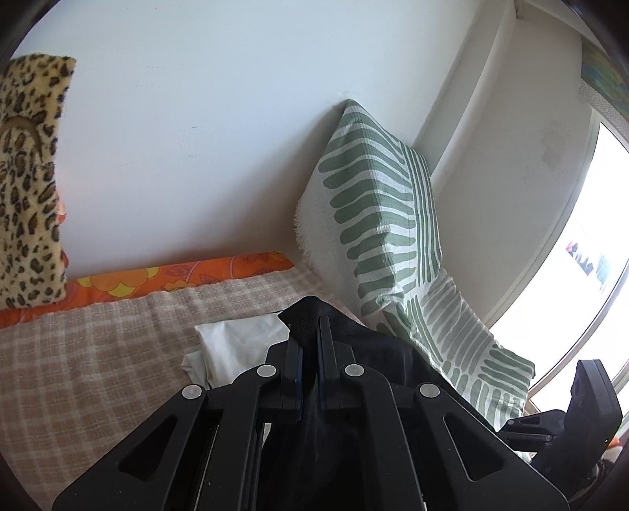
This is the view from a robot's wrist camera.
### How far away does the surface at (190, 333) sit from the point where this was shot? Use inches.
Approximately 11.8 inches.

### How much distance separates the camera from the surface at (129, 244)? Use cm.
It's 37.4 centimetres away.

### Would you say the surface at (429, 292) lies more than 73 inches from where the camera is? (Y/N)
N.

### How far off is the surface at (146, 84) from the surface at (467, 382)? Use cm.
I'd say 108.0 centimetres.

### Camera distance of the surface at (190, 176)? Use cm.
Approximately 39.5 centimetres.

